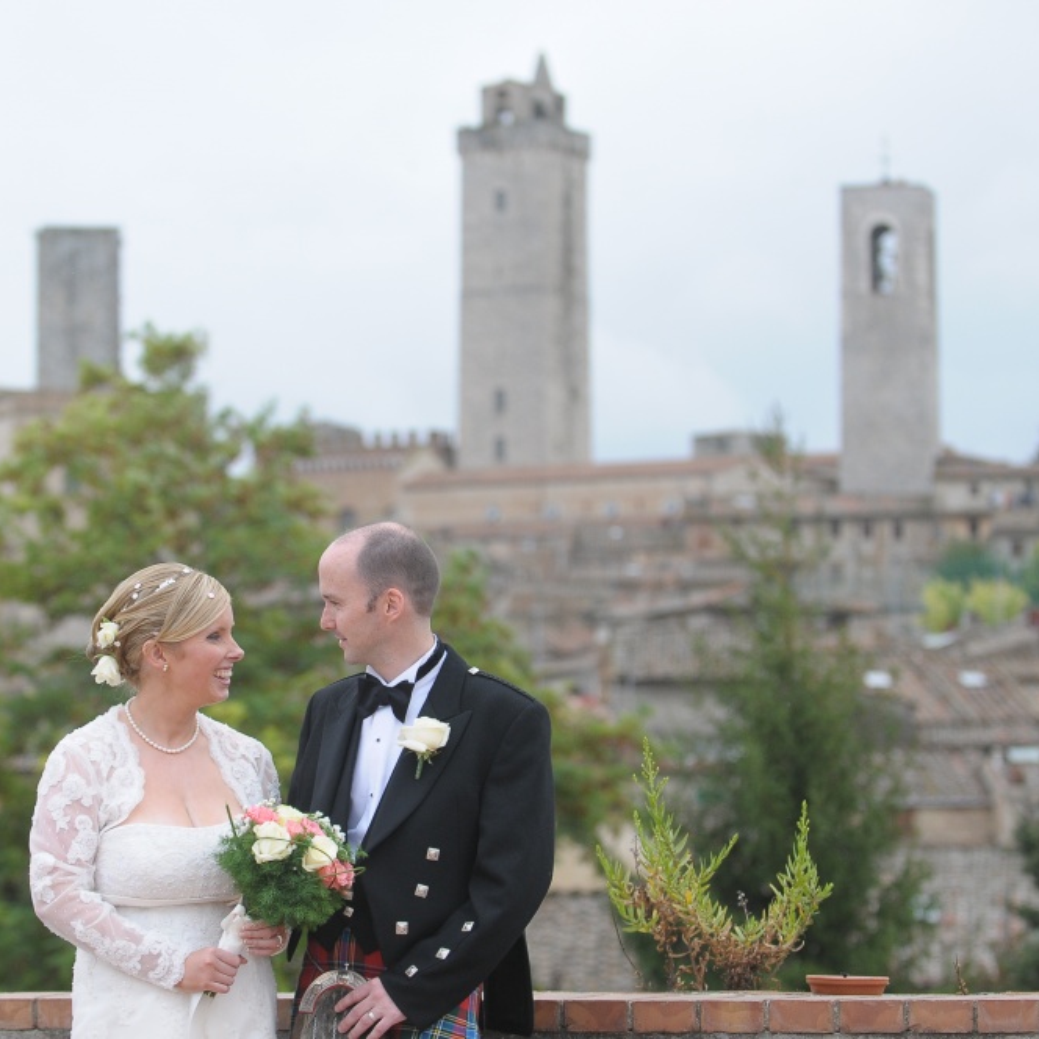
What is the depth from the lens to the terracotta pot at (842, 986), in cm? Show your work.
Opposite edges: (806, 982), (889, 984)
Physical size across the view ≈ 21.0 cm
Size in the image = √((889 - 806)² + (984 - 982)²) = 83 px
Focal length ≈ 2140 px
Depth = focal length × physical size / size in the image = 2140 × 21.0 / 83 = 541.4 cm
